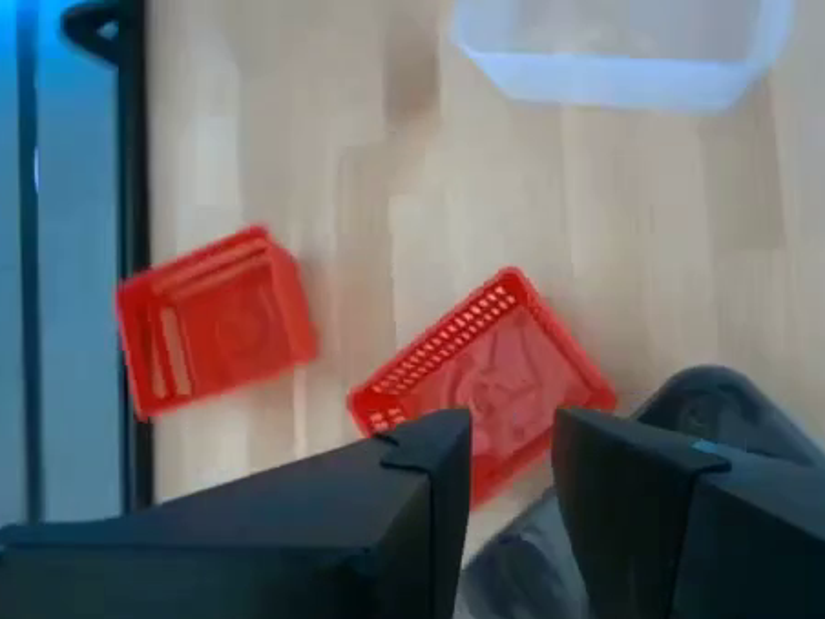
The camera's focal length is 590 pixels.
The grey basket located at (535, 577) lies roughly 27 centimetres from the fingertips.
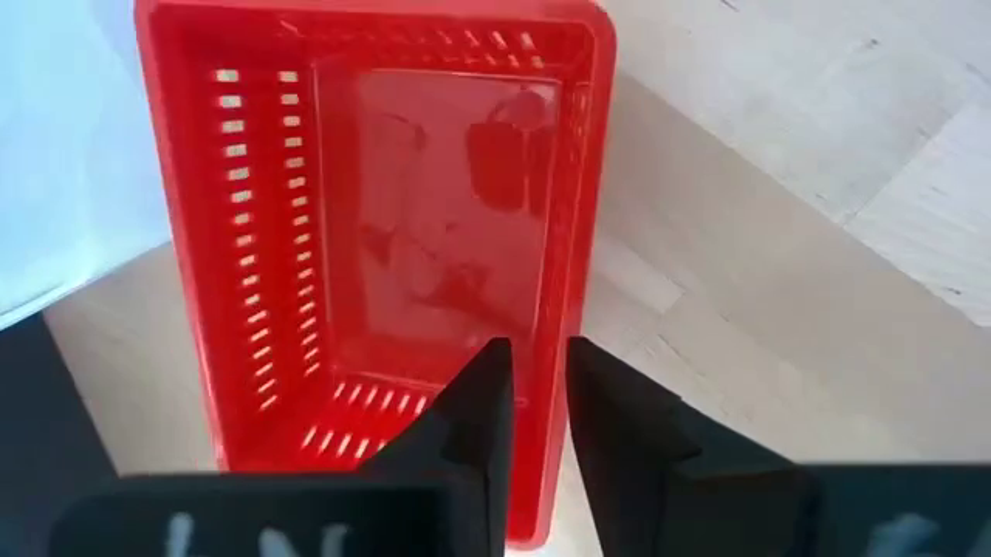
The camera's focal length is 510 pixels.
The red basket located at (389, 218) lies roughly 10 centimetres from the fingertips.
